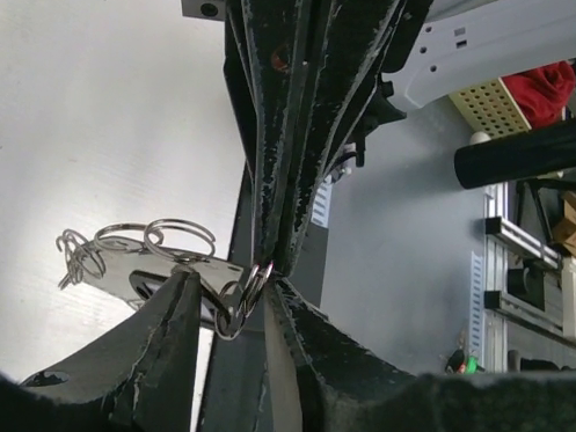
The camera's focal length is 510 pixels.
- Is the spot at <420, 339> nearer the camera than the spot at <321, 327> is?
- No
- Depth of the spot at <154, 77> from the viewer? Reply in plain English.
- It's about 45.7cm away.
- How far is the spot at <321, 327> from the spot at <325, 357>? Reply in plain English.
- Close to 1.6cm.
